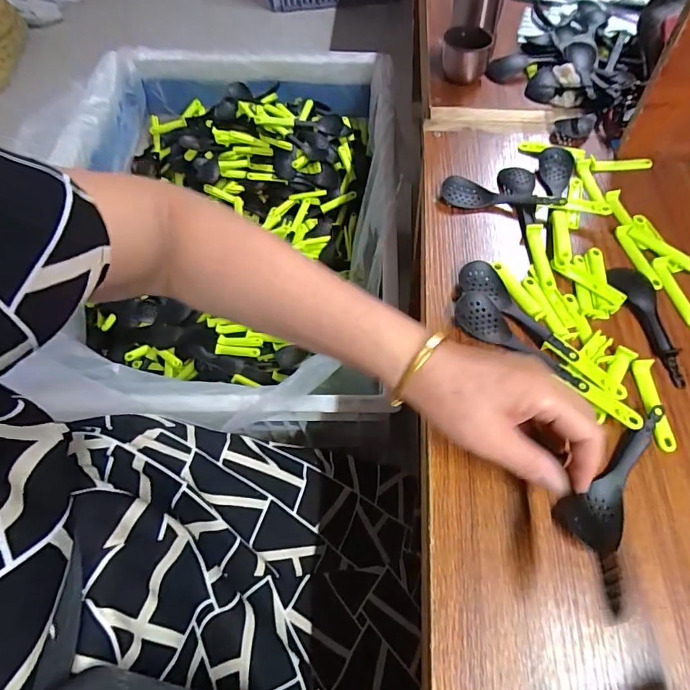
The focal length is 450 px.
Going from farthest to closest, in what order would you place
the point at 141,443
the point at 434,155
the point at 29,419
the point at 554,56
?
1. the point at 554,56
2. the point at 434,155
3. the point at 141,443
4. the point at 29,419

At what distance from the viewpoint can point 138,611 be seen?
0.349 m

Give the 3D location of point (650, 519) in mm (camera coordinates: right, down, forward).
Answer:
(226, 128, 312)

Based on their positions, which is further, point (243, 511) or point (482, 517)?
point (243, 511)

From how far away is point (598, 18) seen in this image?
0.607m

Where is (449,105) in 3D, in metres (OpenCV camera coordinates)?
(0.140, -0.321, 0.571)

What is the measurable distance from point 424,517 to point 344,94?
98.0cm

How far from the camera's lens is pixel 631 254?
43.1cm

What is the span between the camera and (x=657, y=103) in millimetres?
435

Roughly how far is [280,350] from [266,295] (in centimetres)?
47.3

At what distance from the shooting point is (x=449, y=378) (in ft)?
0.915

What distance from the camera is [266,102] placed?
991mm

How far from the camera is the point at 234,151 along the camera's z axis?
36.03 inches

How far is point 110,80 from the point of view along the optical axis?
0.997 meters

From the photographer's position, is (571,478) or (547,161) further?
(547,161)

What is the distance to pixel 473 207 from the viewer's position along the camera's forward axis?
47.2 centimetres

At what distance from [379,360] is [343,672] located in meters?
0.382

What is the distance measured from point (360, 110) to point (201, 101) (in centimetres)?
37.1

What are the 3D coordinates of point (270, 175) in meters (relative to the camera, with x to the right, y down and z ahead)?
(-0.144, -0.342, 0.907)

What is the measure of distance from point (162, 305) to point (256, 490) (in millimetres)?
468

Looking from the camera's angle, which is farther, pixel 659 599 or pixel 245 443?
pixel 245 443

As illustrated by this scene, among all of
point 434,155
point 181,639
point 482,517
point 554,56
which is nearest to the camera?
point 482,517

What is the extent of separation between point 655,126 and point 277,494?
0.596 m
